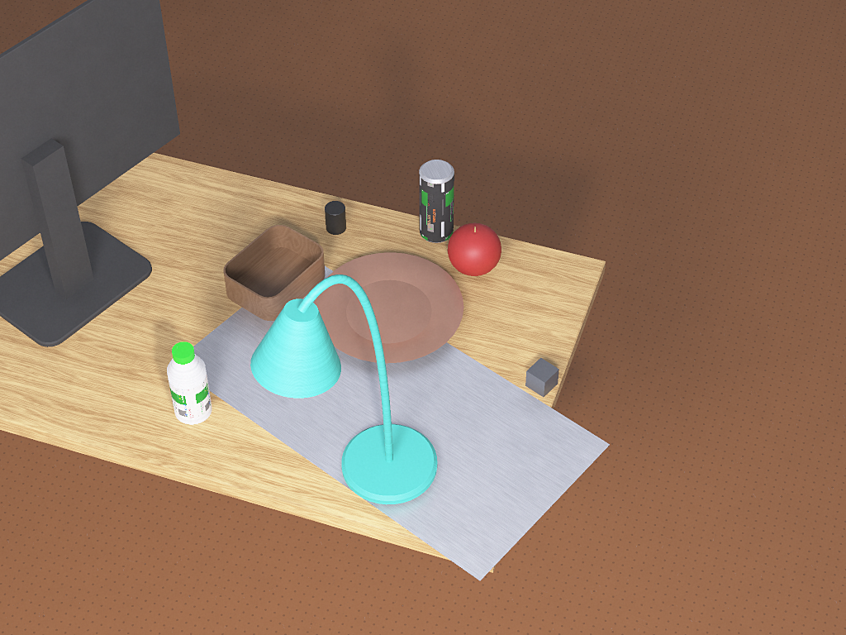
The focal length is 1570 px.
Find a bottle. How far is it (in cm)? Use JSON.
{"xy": [188, 384], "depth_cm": 215.3}
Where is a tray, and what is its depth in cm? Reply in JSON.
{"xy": [273, 271], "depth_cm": 241.2}
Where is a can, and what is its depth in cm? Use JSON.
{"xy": [436, 200], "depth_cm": 238.3}
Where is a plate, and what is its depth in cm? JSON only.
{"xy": [399, 304], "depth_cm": 236.3}
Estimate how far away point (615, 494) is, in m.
3.13
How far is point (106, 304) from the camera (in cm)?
235.9
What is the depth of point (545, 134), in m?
3.85
